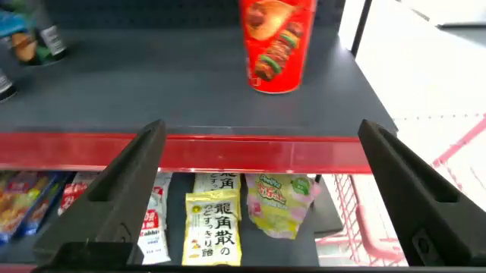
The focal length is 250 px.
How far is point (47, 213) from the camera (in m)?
0.623
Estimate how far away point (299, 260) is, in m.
0.540
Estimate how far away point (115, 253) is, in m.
0.062
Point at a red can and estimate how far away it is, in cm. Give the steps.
Pixel: (277, 20)
Edges: (246, 47), (307, 47)
Apparent span = 307 - 246 = 61 px
Real span: about 6.3 cm
Depth = focal length * real span / apparent span = 250 * 6.3 / 61 = 25.8 cm
